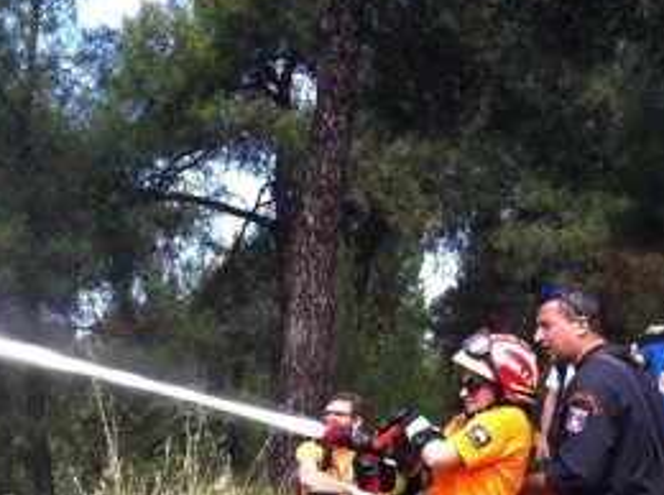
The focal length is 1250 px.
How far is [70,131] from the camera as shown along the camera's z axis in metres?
14.7

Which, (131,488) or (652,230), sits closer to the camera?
(131,488)

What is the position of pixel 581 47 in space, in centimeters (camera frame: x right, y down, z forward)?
(199, -159, 1003)

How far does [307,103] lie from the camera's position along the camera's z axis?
16549 mm

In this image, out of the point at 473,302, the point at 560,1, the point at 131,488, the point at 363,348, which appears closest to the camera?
the point at 131,488

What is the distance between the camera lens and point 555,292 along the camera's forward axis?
433cm

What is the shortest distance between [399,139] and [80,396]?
5.92 metres

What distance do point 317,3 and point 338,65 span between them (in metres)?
2.83

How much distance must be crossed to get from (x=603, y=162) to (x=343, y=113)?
509cm

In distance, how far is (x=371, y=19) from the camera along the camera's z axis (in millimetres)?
10572

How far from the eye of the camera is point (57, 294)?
14042 mm

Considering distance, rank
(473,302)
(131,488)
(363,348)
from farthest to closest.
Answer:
1. (473,302)
2. (363,348)
3. (131,488)

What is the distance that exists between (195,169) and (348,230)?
92.3 inches

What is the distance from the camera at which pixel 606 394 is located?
13.1 feet

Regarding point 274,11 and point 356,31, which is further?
point 274,11

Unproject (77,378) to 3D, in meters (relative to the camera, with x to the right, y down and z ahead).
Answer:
(-3.15, 1.65, 15.68)

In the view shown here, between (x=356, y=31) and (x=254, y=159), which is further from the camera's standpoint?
(x=254, y=159)

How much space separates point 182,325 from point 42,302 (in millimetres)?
2179

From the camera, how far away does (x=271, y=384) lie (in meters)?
15.9

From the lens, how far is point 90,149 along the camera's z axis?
14.6 metres

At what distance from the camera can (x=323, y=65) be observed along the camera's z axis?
8892mm

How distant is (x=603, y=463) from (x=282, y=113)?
1219 centimetres

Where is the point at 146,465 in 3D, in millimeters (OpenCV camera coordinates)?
(-1180, 1396, 7959)
